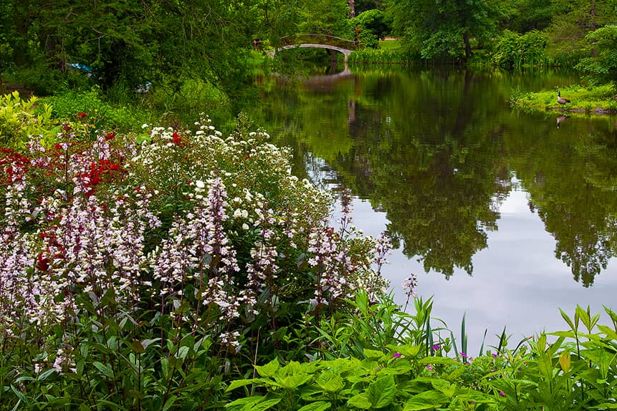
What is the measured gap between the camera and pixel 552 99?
23.1m

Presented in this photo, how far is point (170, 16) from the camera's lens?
15625mm

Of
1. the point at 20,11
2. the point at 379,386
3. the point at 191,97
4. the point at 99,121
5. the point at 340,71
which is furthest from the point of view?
the point at 340,71

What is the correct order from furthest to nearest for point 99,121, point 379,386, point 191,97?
point 191,97, point 99,121, point 379,386

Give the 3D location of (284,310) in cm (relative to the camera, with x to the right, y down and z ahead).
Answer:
(-13, 57, 396)

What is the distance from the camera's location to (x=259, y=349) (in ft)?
12.8

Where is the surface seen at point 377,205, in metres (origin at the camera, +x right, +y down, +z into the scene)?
(1.02, -0.01, 10.52)

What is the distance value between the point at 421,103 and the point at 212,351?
2161 cm

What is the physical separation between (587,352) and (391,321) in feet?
4.15

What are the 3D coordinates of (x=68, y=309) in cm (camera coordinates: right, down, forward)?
(-110, 48, 343)

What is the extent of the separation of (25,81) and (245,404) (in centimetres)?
1625

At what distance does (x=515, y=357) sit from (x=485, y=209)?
7.77 m

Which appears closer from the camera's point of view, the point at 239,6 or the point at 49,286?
the point at 49,286

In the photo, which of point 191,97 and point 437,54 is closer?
point 191,97

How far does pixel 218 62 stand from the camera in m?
16.0

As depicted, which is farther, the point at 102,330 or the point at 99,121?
the point at 99,121

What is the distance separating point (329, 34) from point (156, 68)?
126 feet

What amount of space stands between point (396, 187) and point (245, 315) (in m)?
8.30

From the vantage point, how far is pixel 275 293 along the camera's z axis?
3.98 meters

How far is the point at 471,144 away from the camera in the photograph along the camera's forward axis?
52.0 ft

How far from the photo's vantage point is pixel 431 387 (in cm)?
256

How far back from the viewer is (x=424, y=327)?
461cm

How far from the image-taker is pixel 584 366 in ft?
7.14
